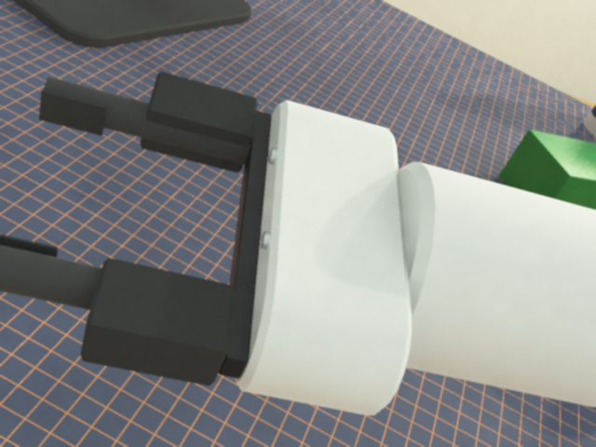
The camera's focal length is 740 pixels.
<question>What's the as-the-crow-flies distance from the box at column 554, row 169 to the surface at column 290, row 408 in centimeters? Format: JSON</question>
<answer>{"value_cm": 33.1}</answer>
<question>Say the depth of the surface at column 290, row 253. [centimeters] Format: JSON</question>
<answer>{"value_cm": 18.9}</answer>
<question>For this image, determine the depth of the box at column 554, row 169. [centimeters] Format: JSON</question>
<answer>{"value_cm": 57.2}</answer>
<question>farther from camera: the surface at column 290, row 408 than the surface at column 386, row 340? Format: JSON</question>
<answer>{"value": true}</answer>
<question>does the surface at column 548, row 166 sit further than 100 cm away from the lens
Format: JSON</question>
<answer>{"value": false}</answer>
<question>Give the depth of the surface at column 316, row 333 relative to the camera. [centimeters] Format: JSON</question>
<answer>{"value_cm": 17.9}</answer>
